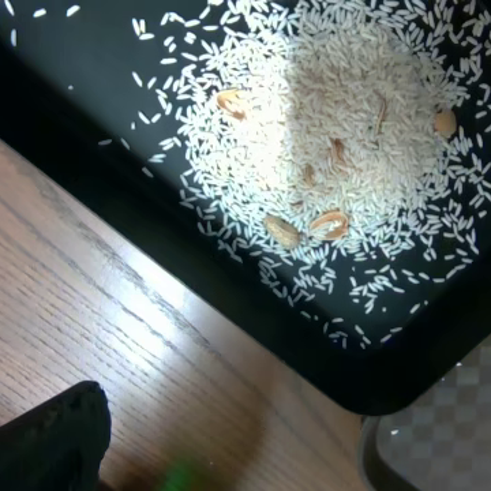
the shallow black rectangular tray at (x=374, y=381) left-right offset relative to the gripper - 4 cm to the right
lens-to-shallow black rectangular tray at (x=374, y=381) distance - 23 cm
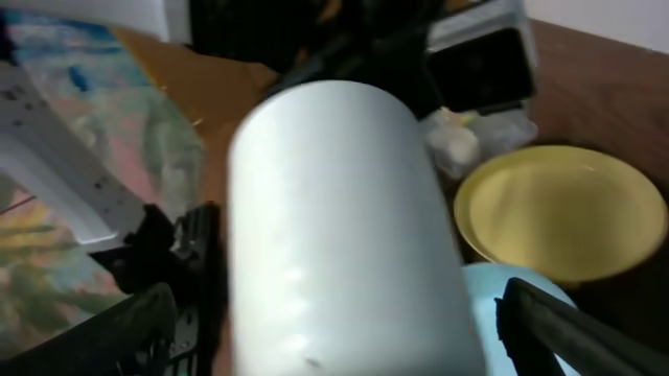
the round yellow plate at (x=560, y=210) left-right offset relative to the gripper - 25 cm to the right
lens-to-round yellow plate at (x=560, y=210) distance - 37 cm
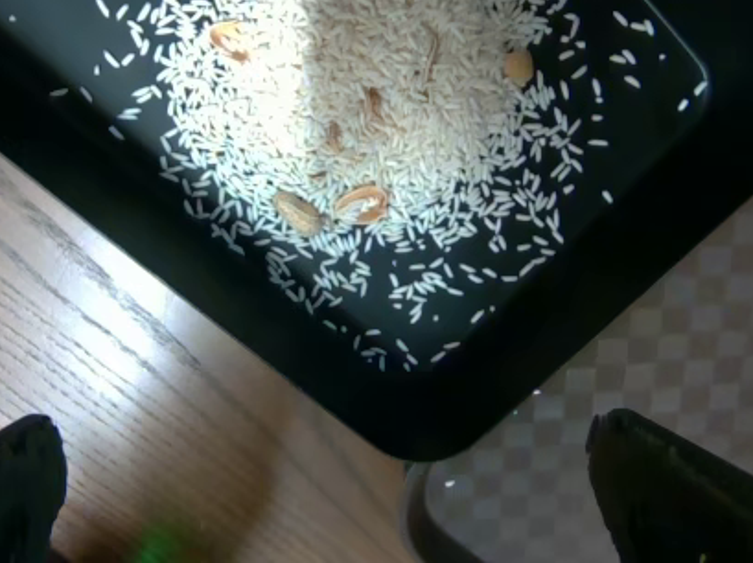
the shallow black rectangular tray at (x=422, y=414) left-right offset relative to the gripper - 4 cm to the right
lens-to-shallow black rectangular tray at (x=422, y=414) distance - 23 cm
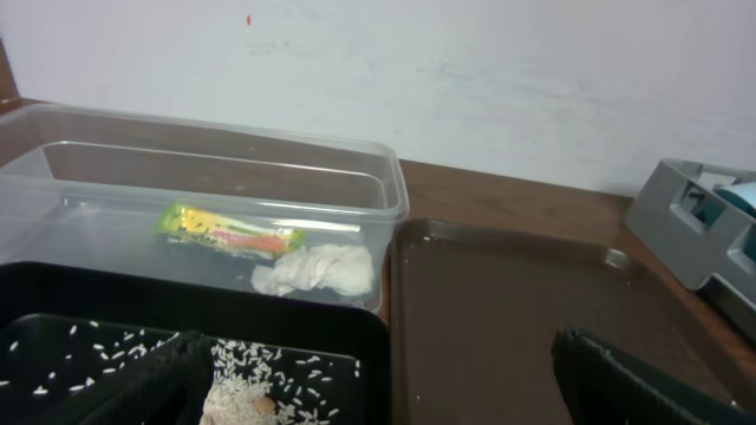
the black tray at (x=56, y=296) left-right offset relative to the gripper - 23 cm to the left
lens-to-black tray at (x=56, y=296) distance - 27 cm
